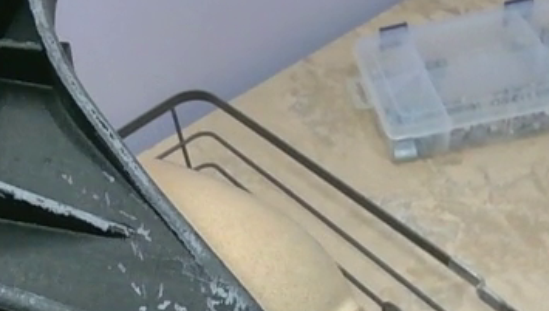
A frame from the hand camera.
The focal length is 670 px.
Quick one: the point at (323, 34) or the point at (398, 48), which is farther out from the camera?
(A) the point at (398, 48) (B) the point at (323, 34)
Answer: (B) the point at (323, 34)
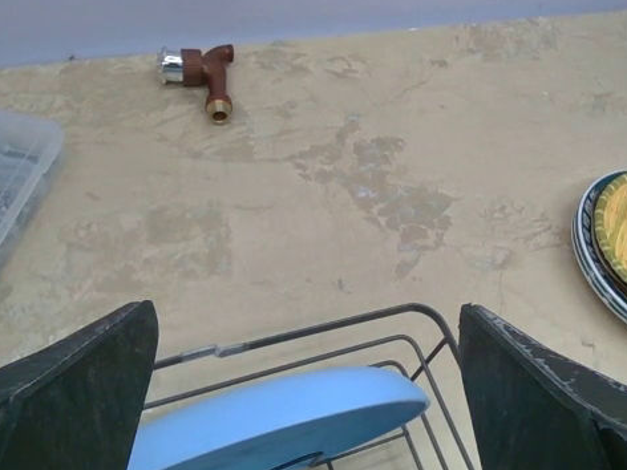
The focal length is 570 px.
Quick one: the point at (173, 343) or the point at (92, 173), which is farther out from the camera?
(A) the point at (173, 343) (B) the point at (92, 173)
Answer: (B) the point at (92, 173)
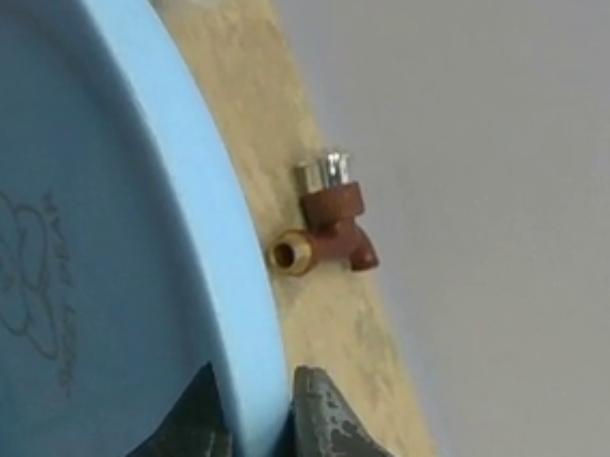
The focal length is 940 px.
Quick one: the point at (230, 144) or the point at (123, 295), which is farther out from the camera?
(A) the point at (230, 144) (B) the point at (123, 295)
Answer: (A) the point at (230, 144)
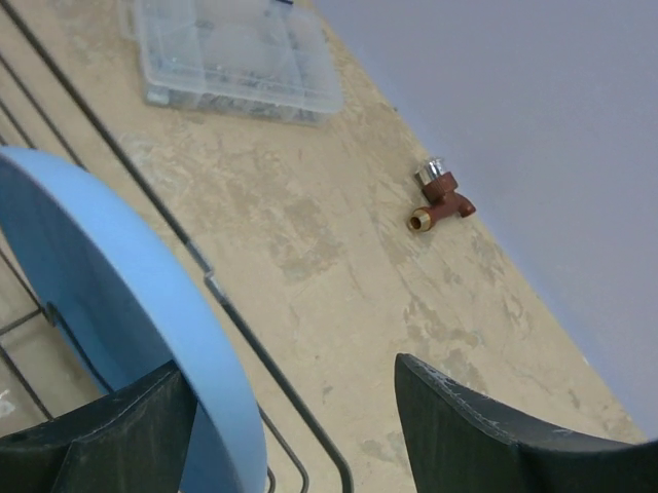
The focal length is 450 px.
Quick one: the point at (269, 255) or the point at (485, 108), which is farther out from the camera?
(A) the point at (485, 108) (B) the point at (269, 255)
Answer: (A) the point at (485, 108)
